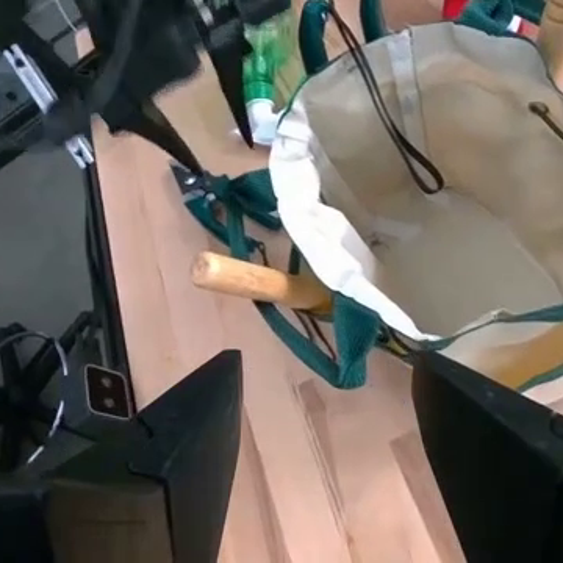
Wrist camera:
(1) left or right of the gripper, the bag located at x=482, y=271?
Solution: Right
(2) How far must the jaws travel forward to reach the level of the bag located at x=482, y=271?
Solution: 9.1 in
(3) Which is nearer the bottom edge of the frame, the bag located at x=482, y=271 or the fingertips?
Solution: The fingertips
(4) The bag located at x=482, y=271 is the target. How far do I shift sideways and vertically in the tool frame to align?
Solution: Right: 4.8 in, down: 2.3 in
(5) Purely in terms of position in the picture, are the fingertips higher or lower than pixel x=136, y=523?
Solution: Higher
